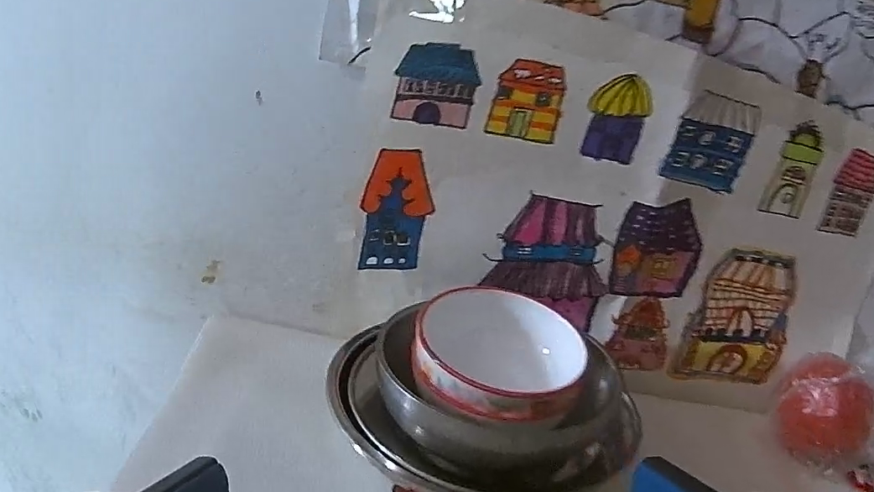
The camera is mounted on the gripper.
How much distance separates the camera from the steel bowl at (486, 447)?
About 27.3 cm.
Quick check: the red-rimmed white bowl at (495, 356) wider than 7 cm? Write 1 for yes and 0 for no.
1
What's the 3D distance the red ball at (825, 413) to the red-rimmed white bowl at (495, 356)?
Looks like 22.8 cm.
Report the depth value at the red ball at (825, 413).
Roughly 34.0 cm.
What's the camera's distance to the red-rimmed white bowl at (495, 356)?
Roughly 30.5 cm from the viewpoint.
